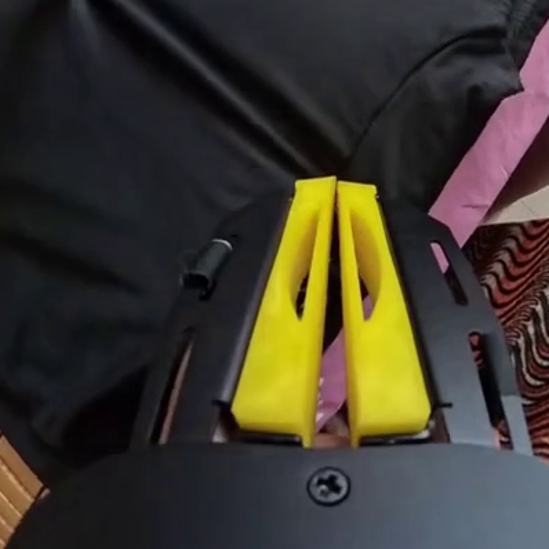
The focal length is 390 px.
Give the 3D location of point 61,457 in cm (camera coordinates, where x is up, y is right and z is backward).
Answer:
(-11.1, -12.6, -20.4)

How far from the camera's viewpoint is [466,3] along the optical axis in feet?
0.524

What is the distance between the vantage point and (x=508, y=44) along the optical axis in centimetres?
16.0

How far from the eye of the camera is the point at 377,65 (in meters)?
0.170

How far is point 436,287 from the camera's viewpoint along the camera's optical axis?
82mm

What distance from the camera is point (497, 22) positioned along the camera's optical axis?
0.519ft

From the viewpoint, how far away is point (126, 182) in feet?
0.637

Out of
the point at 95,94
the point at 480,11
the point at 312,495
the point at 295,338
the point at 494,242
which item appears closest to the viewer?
the point at 312,495

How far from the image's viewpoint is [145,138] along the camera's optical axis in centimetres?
19.2

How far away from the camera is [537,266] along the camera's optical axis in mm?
266

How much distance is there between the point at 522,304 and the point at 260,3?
28.2cm

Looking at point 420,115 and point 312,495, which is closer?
point 312,495

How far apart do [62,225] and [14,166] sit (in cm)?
5.5

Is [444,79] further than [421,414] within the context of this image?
Yes

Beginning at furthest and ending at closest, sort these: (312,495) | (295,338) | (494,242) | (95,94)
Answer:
1. (494,242)
2. (95,94)
3. (295,338)
4. (312,495)

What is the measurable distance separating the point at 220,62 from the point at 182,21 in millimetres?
38

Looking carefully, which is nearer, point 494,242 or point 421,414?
point 421,414

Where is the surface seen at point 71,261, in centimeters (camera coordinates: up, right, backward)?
(0.2, -11.1, -20.0)

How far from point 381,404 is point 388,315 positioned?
0.021 m

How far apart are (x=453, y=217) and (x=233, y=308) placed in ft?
0.549

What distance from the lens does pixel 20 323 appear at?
0.204 m

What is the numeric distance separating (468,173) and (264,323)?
17.4cm

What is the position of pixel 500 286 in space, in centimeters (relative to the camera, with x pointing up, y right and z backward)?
(-1.8, 19.9, -31.1)
